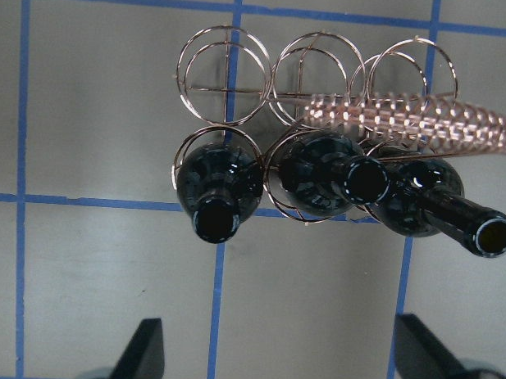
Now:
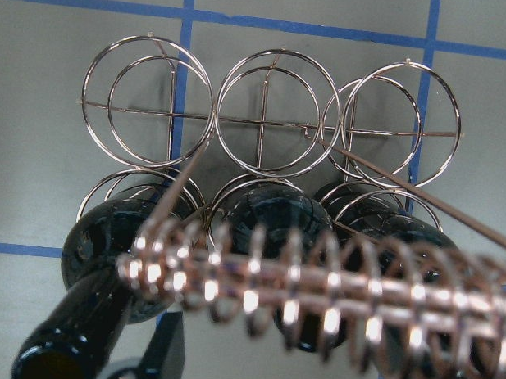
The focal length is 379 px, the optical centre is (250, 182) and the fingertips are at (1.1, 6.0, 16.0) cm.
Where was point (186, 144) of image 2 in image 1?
[238, 113]
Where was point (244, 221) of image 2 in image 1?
[300, 156]
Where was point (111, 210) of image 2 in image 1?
[204, 151]
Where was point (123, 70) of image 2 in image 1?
[194, 55]
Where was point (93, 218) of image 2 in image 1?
[194, 158]
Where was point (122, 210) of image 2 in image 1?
[212, 149]
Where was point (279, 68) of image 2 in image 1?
[314, 48]
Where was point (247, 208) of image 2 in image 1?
[301, 147]
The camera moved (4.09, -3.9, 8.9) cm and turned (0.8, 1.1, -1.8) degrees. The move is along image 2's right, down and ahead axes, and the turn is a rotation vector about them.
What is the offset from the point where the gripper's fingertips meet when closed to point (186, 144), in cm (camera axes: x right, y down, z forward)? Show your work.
Match in image 1: (238, 113)
Lens distortion: small
Corrected for the turn = (238, 113) rotated by (-0.8, -1.1, 1.8) degrees = (233, 118)
Parallax in x = 233 - 186 = 47 px
Pixels from centre = 233 - 250 = -17 px
Depth = (focal length * move right - pixels from centre * move ahead) / parallax = (379 * 4.09 - (-17) * 8.9) / 47 = (1550.11 - (-151.3)) / 47 = 1701.41 / 47 = 36.2 cm
Right of the camera = (x - centre x) * depth / focal length = (186 - 250) * 36.2 / 379 = -6.1 cm
Down from the camera = (y - centre y) * depth / focal length = (144 - 182) * 36.2 / 379 = -3.6 cm
Offset = (right, down, depth) - fingertips = (-6.1, -3.6, 36.2) - (1.1, 6.0, 16.0) = (-7.2, -9.6, 20.2) cm
If I closed now, would that point be between the fingertips? no
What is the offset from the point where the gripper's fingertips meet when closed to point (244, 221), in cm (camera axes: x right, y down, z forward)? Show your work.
Match in image 1: (300, 156)
Lens distortion: small
Corrected for the turn = (300, 156) rotated by (-0.8, -1.1, 1.8) degrees = (293, 163)
Parallax in y = 163 - 221 = -58 px
Pixels from centre = 163 - 182 = -19 px
Depth = (focal length * move down - pixels from centre * move ahead) / parallax = (379 * (-3.9) - (-19) * 8.9) / (-58) = (-1478.1 - (-169.1)) / (-58) = -1309 / (-58) = 22.6 cm
Right of the camera = (x - centre x) * depth / focal length = (244 - 250) * 22.6 / 379 = -0.4 cm
Down from the camera = (y - centre y) * depth / focal length = (221 - 182) * 22.6 / 379 = 2.3 cm
Offset = (right, down, depth) - fingertips = (-0.4, 2.3, 22.6) - (1.1, 6.0, 16.0) = (-1.5, -3.7, 6.6) cm
If I closed now, would that point be between the fingertips? no
